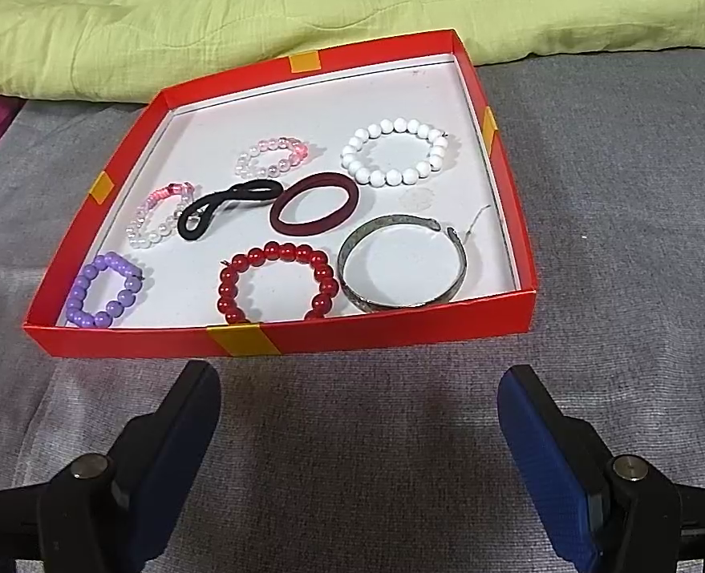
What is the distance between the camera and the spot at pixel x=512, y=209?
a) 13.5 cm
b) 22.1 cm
b

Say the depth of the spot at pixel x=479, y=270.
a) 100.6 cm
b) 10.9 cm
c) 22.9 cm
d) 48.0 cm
c

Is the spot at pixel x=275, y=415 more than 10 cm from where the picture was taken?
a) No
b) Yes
b

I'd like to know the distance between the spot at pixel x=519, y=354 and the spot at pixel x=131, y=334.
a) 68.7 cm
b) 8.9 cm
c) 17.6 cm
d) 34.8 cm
c

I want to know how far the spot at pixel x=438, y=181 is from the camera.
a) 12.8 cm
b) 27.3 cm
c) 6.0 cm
b

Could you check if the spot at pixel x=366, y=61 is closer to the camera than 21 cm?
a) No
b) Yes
a

